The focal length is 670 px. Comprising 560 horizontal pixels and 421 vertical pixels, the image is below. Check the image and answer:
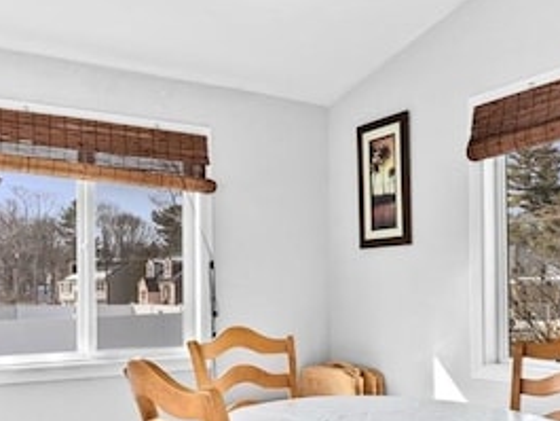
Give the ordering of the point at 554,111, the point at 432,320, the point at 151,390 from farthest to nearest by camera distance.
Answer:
1. the point at 432,320
2. the point at 554,111
3. the point at 151,390

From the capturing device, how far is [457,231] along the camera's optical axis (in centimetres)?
337

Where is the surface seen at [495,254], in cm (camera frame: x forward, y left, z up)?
(328, -104, -23)

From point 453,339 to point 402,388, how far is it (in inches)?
17.6

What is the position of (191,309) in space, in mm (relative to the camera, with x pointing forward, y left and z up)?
(3755, 510, -574)

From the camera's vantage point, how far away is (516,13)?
124 inches

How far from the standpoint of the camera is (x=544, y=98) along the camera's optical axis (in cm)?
296

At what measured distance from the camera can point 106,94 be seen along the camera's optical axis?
3.54m

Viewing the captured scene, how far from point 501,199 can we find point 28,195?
2.33 metres

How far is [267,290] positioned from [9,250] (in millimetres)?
1483

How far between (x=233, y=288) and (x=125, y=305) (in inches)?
24.9

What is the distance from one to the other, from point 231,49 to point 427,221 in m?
1.36

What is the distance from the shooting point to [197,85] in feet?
12.6

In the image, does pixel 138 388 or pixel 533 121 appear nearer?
pixel 138 388

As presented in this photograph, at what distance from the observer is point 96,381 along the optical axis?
10.9 ft

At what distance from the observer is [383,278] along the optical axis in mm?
3789

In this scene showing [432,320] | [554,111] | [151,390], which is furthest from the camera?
[432,320]

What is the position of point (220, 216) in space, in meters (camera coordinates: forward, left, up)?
(3.86, 0.35, -0.05)

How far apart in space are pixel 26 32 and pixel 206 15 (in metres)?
0.84

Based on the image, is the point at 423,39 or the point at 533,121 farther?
the point at 423,39

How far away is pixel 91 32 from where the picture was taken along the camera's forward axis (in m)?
3.23

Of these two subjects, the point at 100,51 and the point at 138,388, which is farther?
the point at 100,51

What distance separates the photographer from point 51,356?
3311 mm
